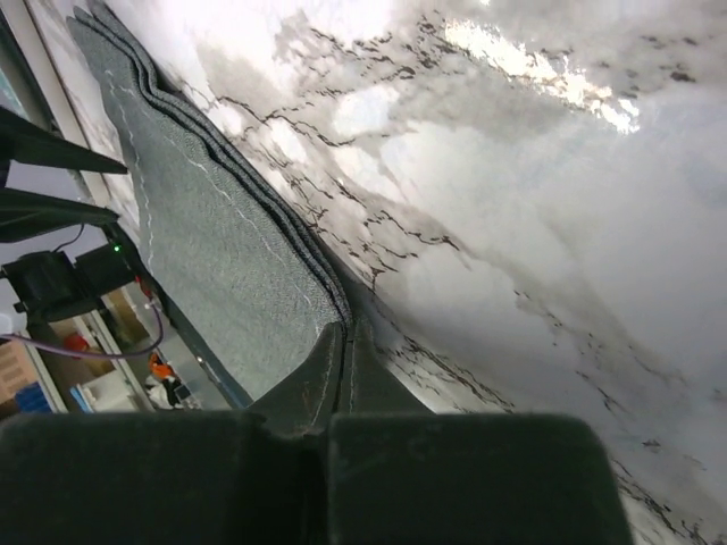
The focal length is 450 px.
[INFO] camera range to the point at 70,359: 2.45 meters
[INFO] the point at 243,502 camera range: 0.04 meters
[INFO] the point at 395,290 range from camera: 0.15 meters
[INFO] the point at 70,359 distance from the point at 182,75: 2.79 meters
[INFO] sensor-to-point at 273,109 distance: 0.15 meters
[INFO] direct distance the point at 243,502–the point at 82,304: 0.65 meters
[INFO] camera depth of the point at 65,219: 0.28 meters
